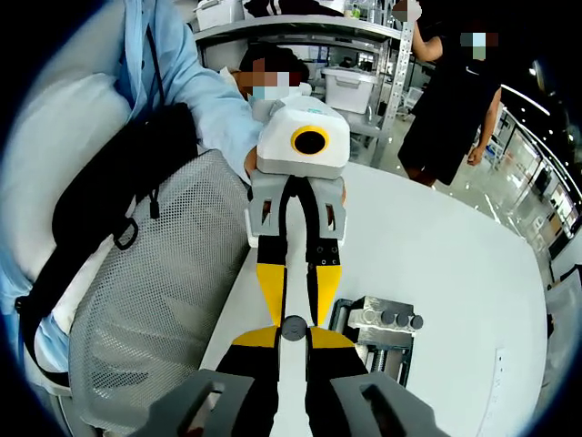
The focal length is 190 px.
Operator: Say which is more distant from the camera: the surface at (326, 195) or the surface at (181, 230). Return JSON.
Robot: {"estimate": "surface at (181, 230)"}
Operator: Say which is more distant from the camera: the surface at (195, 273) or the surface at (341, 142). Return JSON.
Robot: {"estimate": "surface at (195, 273)"}
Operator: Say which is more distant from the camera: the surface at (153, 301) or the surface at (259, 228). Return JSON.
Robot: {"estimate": "surface at (153, 301)"}
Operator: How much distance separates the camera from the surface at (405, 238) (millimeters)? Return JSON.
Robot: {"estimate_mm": 339}
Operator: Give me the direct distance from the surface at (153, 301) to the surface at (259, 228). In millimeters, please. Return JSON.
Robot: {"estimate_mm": 220}
